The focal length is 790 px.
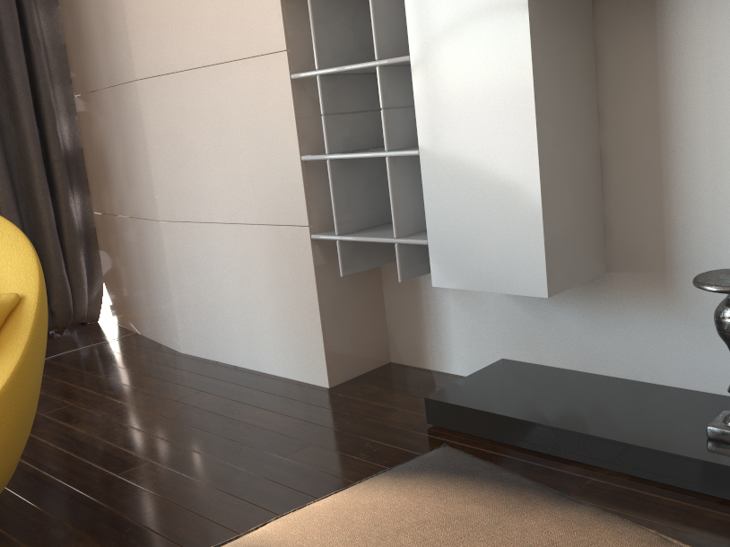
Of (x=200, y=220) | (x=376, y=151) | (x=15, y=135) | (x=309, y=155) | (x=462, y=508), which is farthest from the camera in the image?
(x=15, y=135)

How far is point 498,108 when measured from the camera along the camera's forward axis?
246 cm

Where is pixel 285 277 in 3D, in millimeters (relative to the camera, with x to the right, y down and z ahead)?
(-339, 17, 3430)

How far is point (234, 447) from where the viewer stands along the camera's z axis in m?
2.89

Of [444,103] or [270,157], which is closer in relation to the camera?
[444,103]

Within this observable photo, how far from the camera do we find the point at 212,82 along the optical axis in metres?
3.50

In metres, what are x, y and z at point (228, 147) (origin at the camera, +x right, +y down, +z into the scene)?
(-0.60, -0.55, 3.52)

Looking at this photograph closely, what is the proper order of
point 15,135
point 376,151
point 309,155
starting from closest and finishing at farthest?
point 376,151
point 309,155
point 15,135

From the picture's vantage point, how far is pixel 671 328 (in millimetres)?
2602

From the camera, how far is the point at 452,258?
2727 millimetres

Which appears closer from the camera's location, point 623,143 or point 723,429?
point 723,429

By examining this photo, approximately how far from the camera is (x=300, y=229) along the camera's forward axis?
10.8 ft

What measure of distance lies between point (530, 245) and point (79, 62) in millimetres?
3202

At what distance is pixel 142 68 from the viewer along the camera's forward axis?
388 cm

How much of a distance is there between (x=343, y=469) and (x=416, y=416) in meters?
0.46

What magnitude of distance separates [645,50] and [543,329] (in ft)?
3.57

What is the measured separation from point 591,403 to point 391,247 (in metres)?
1.13

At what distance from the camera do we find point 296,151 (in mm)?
3199

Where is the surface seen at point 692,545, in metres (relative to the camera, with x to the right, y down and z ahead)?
(0.81, 0.68, 1.91)

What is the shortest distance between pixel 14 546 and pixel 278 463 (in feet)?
2.64

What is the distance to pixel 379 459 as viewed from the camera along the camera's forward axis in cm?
263

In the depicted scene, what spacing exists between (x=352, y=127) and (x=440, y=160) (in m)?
0.60
